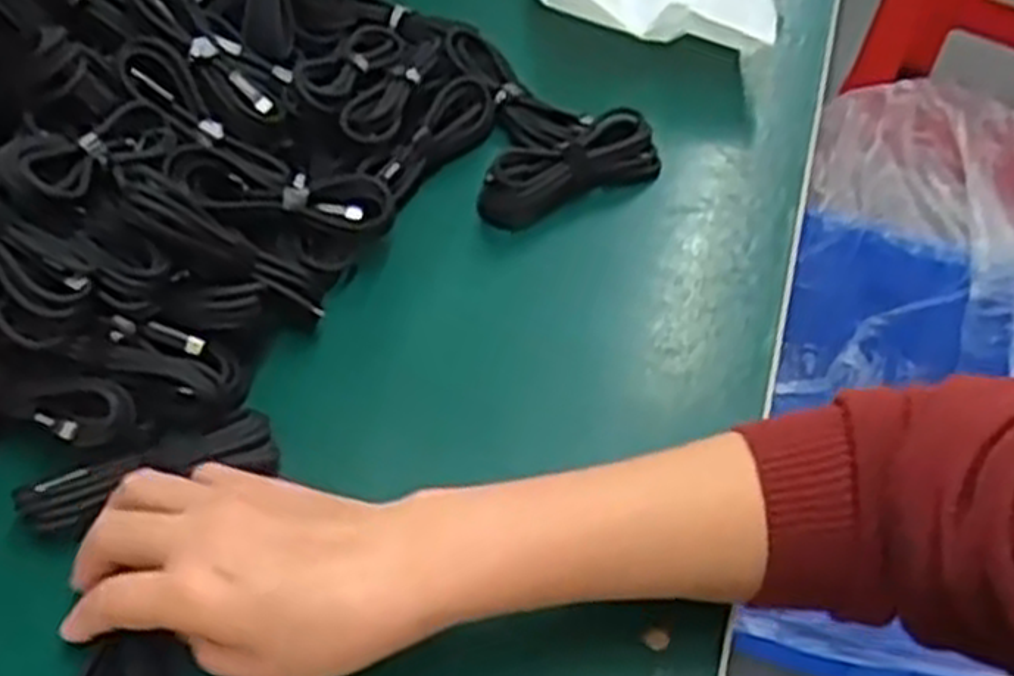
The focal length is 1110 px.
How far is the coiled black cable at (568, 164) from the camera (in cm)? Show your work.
Edge pixels: (476, 203), (653, 136)
Physical span ≈ 10.5 cm
Apparent span = sqrt((653 - 476)^2 + (203 - 136)^2) = 189 px
Depth = focal length * physical span / apparent span = 1110 * 10.5 / 189 = 61.7 cm
